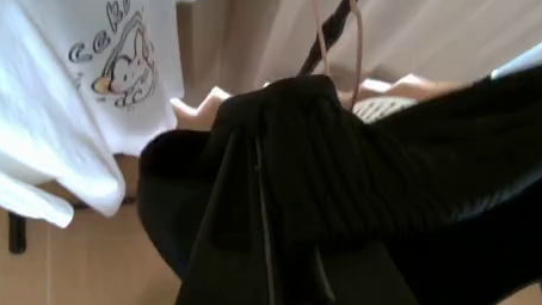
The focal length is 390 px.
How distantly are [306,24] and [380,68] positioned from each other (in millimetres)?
423

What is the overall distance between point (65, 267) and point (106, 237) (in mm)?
150

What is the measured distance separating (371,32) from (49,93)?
98.3 centimetres

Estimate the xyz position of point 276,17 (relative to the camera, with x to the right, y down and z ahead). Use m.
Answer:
(0.010, -0.327, 0.949)

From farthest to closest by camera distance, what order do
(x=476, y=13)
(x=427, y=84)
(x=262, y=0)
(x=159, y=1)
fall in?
(x=427, y=84)
(x=476, y=13)
(x=262, y=0)
(x=159, y=1)

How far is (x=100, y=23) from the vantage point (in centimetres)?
50.6

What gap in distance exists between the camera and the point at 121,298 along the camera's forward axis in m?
1.180

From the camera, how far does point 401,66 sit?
141.5 cm

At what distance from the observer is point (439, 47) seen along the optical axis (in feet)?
4.350

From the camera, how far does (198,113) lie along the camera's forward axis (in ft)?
4.677

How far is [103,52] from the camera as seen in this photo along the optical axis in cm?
54.7

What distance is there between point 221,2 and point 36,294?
1005 millimetres

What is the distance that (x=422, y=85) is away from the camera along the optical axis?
1.641 meters

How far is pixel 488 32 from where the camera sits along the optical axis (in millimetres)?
1276

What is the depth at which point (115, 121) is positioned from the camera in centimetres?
75.8

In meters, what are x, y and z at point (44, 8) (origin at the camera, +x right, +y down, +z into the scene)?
(-0.230, -0.146, 0.379)

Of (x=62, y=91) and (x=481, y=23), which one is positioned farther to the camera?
(x=481, y=23)

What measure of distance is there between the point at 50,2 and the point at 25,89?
107mm

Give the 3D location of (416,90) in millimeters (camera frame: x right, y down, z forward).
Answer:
(587, -255, 1644)

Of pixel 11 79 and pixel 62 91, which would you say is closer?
pixel 11 79

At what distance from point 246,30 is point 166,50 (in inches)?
9.73

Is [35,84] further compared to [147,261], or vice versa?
[147,261]

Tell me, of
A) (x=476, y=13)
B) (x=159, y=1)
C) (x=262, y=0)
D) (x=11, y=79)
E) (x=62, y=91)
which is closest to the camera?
(x=11, y=79)
